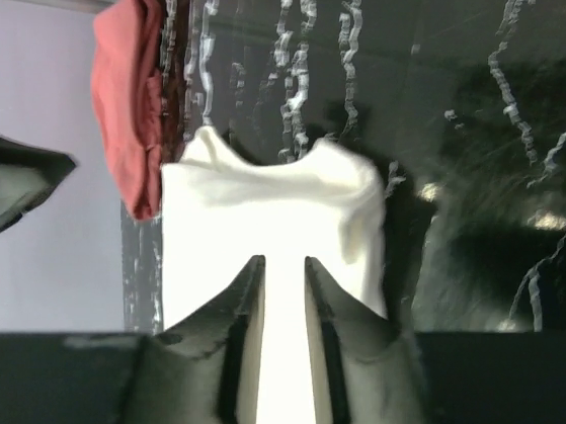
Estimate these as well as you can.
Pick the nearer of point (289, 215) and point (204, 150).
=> Depth-wise, of point (289, 215) and point (204, 150), the nearer is point (289, 215).
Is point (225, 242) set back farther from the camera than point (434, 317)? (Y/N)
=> Y.
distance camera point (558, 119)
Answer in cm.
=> Point (558, 119) sits 10.9 cm from the camera.
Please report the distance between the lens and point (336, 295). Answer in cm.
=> The range from the camera to point (336, 295) is 10.1 cm.
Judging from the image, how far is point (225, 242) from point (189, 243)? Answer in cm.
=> The segment joining point (225, 242) and point (189, 243) has a length of 5.4 cm.
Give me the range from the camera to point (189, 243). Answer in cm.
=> Along the camera's viewing axis, point (189, 243) is 28.7 cm out.
